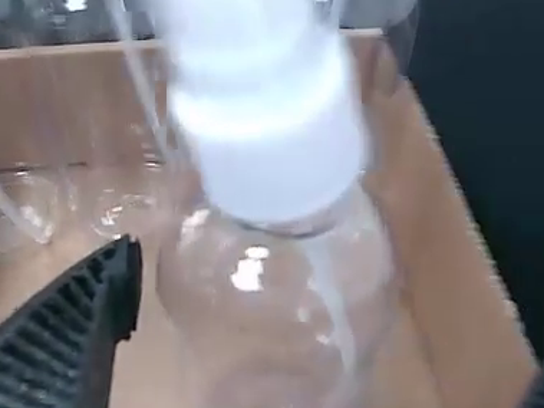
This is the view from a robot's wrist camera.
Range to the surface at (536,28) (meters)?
0.299m.
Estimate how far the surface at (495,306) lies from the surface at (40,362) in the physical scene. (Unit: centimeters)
10.6cm.
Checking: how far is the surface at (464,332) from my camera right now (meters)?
0.171m.
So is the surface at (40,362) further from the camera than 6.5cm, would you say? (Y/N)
Y.
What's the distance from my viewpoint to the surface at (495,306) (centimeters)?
15.7cm.
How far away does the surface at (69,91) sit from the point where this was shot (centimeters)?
20.2cm.
